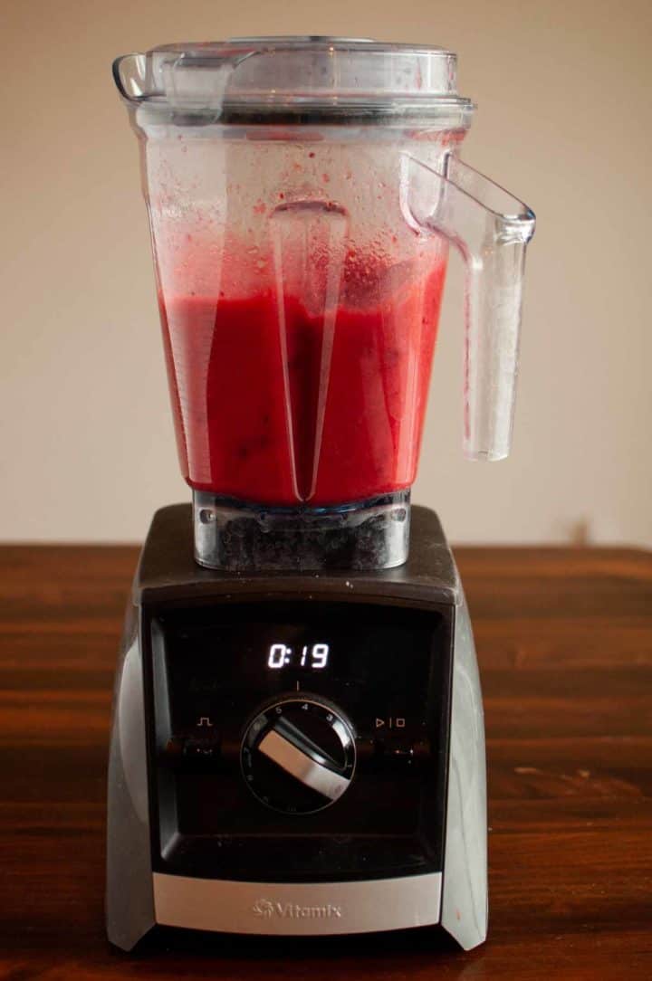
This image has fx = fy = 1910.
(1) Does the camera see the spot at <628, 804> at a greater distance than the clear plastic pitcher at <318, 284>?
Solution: Yep
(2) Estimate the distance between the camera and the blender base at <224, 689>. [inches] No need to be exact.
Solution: Around 37 in.
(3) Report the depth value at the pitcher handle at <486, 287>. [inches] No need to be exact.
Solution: 35 in or so.
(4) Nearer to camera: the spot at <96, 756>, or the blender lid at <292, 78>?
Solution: The blender lid at <292, 78>.
